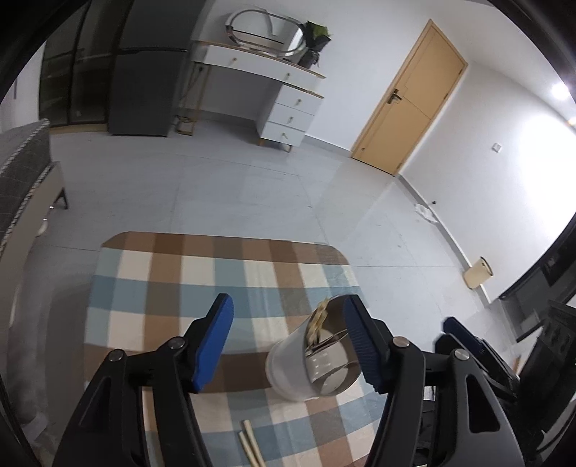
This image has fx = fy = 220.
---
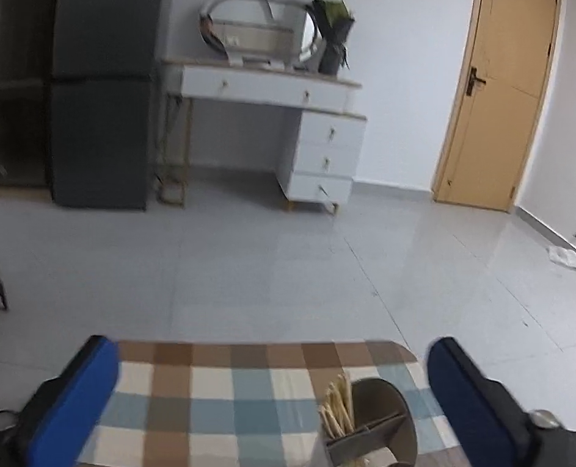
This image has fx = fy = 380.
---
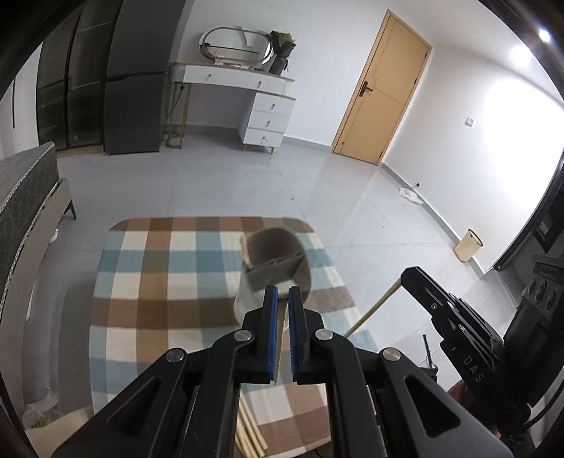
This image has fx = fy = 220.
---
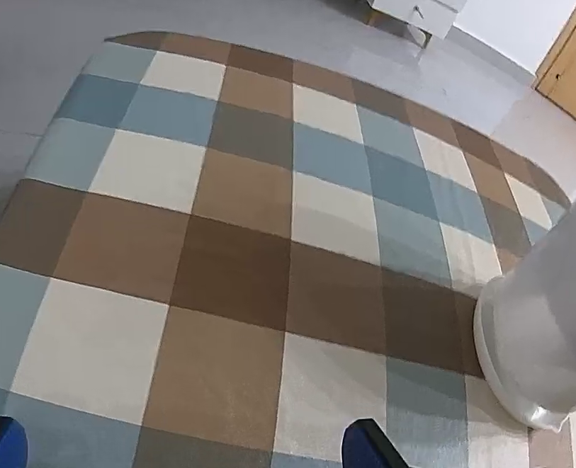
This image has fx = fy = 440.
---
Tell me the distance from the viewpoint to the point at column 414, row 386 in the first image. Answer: 5.3 cm.
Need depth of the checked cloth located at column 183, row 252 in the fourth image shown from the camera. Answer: Around 23.0 cm.
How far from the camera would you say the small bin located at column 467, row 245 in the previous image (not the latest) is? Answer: I'd say 154.8 cm.
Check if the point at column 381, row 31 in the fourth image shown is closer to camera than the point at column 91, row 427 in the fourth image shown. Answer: no
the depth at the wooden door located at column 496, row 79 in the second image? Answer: I'd say 223.5 cm.
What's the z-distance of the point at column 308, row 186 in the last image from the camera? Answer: Somewhere near 29.7 cm.
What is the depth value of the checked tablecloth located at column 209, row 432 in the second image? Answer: Roughly 44.4 cm.
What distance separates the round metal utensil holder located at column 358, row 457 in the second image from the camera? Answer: That's 36.3 cm.
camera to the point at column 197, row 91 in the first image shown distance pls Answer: Approximately 137.6 cm.
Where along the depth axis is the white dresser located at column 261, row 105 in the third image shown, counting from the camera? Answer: 148.3 cm from the camera.
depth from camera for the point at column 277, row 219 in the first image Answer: Depth: 112.6 cm.
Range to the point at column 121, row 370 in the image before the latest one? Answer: About 22.3 cm from the camera.
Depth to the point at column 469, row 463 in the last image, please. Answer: That's 21.3 cm.
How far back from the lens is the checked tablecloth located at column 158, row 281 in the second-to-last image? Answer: Estimated at 37.4 cm.
